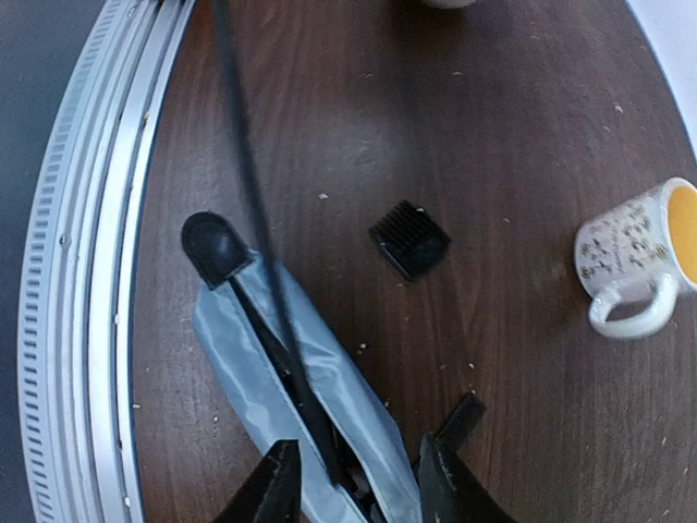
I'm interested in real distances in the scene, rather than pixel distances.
### Find the distance between the point at <645, 454> and the point at <333, 266>. Round it.
roughly 16 inches

### Estimate the camera's range to the point at <645, 454>. Round it.
Depth: 11 inches.

### Say which is more distant from the camera: the point at <318, 318> or the point at <562, 368>.
The point at <562, 368>.

### Can you measure the point at <318, 318> to the point at <107, 167>? Round it.
Roughly 10 inches in a straight line.

### What depth would a depth sensor at the camera report for the point at <333, 266>? Round it.
Its depth is about 11 inches.

